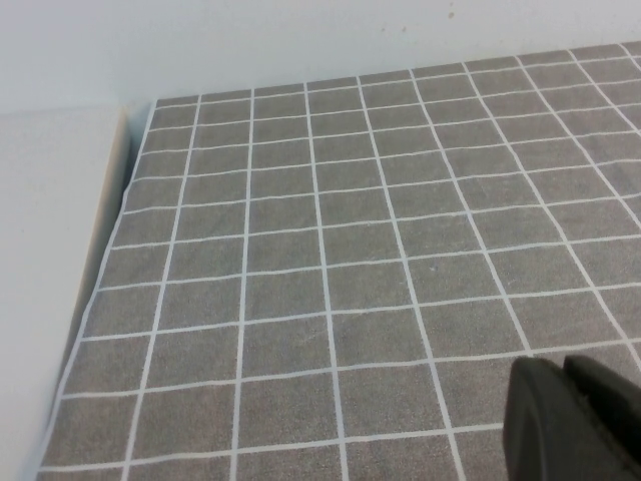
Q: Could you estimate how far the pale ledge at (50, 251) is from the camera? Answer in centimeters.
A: 41.3 centimeters
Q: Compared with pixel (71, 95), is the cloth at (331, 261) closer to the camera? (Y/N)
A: Y
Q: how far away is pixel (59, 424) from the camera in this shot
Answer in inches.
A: 12.1 inches
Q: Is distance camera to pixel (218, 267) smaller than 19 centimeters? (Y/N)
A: N
